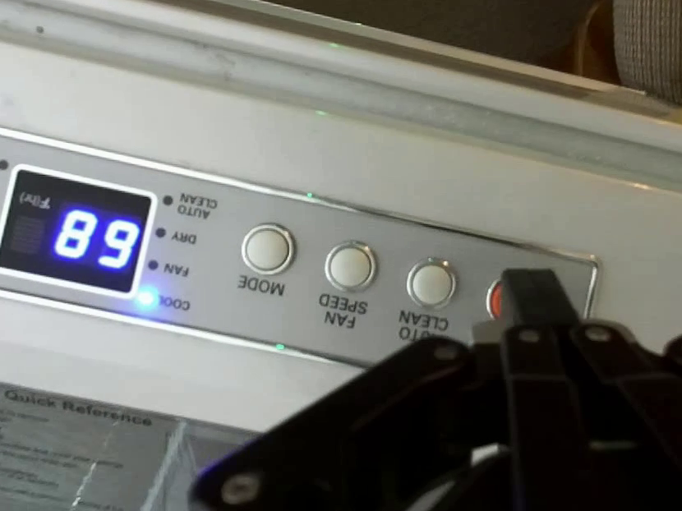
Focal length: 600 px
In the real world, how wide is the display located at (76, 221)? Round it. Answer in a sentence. To fit around the display located at (76, 221), the fingers should spread 4 cm.
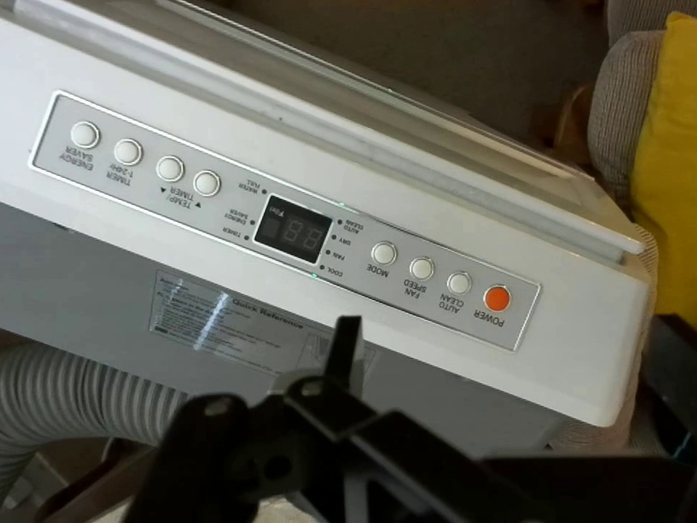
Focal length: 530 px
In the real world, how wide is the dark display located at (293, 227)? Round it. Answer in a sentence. To fit around the dark display located at (293, 227), the fingers should spread 4 cm.
